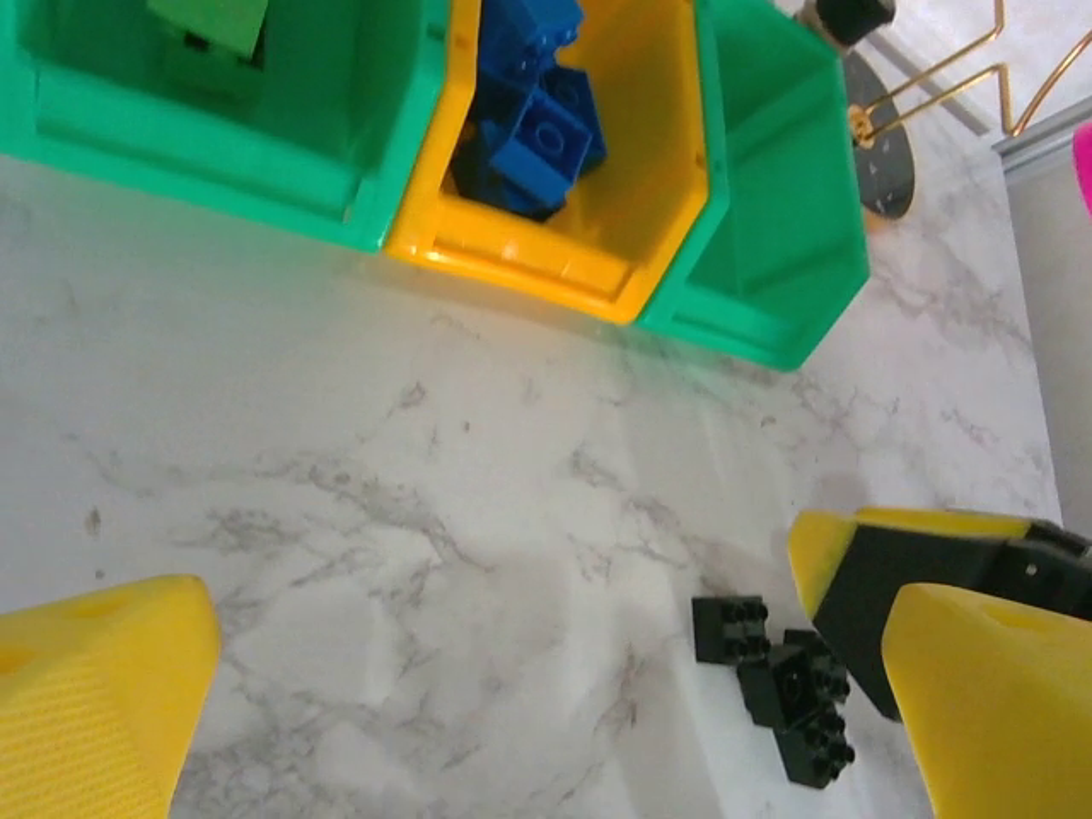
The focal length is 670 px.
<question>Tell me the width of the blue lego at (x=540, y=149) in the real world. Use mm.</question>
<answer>~35 millimetres.</answer>
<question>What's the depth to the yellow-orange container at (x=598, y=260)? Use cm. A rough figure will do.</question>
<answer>~28 centimetres.</answer>
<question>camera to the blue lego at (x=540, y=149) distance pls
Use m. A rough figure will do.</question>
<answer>~0.27 metres.</answer>
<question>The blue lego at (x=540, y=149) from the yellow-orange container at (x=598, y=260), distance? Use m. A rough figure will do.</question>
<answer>~0.05 metres.</answer>
